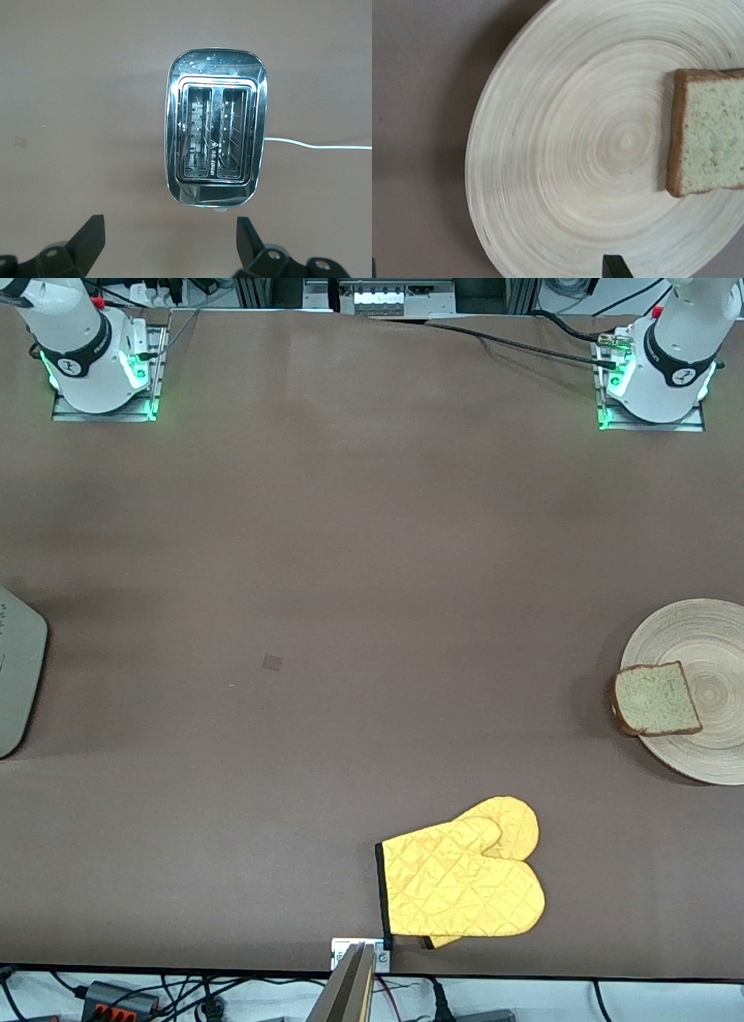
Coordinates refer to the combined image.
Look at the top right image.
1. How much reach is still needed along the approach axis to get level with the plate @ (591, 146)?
16.1 cm
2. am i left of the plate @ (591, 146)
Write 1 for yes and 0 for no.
1
